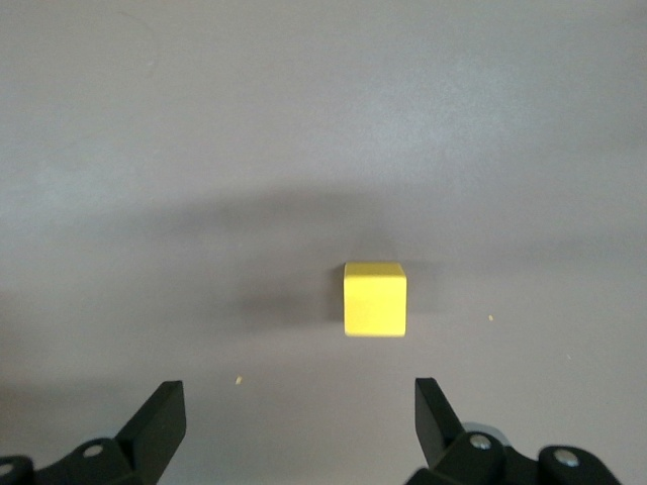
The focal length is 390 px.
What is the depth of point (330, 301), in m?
0.362
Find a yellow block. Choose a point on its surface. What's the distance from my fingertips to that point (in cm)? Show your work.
Where the fingertips would meet: pixel (300, 386), depth ≈ 16.4 cm
Yellow block: pixel (374, 285), depth ≈ 30.8 cm
Ahead = object depth - fingertip depth = 30.8 - 16.4 = 14.4 cm
Right of the fingertips ≈ 4.9 cm
Down from the fingertips ≈ -2.7 cm
Total distance = √(ahead² + right² + down²) = √(14.4² + 4.9² + (-2.7)²) = 15.4 cm
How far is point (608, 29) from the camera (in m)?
0.303
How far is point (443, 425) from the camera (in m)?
0.115
